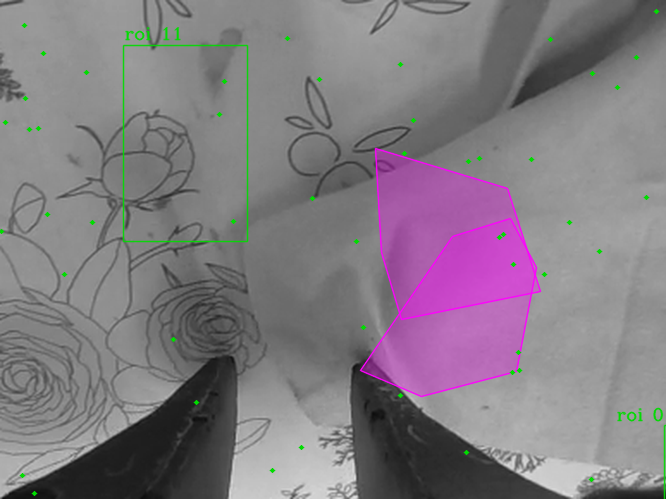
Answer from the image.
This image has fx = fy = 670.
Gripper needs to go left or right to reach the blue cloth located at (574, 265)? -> Compared with the jaws, the blue cloth located at (574, 265) is off to the right.
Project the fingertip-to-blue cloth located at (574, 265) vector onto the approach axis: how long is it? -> The fingertips would draw even with the blue cloth located at (574, 265) after a forward move of 0.013 m.
